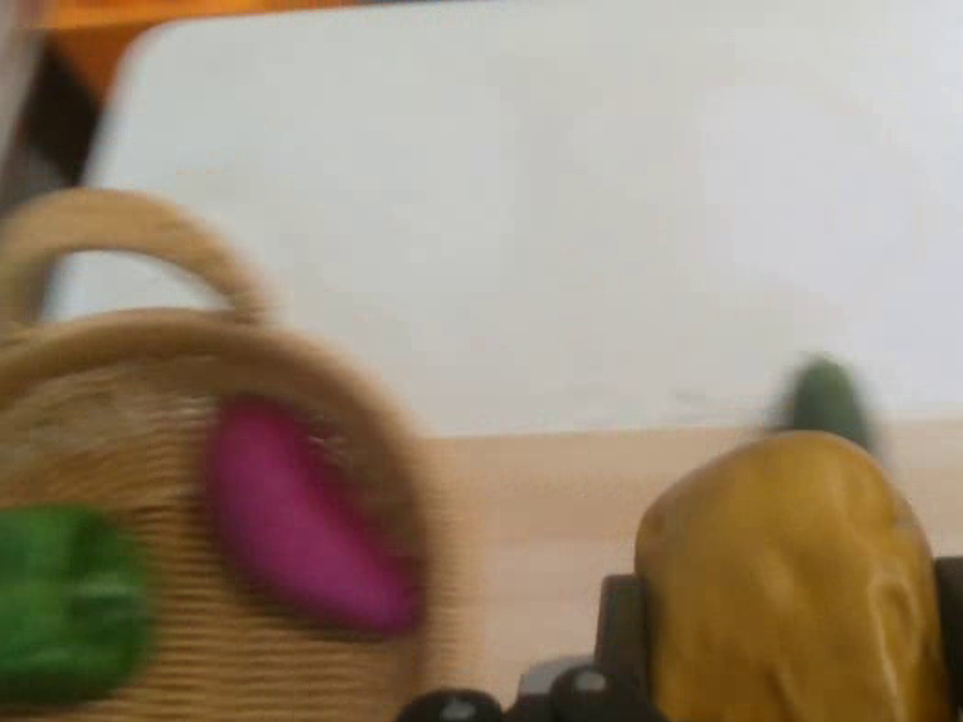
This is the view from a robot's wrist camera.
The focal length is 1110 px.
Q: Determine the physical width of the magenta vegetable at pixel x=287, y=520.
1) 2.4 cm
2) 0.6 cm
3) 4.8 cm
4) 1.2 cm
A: 3
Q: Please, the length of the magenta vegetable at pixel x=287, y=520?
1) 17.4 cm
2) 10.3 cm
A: 2
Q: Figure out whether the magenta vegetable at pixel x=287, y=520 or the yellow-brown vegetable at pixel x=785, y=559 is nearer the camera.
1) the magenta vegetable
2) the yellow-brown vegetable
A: 2
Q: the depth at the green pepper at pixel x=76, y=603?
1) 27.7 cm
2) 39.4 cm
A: 2
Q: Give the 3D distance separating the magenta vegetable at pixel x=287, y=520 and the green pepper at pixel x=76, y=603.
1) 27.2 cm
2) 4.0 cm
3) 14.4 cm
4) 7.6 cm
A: 4
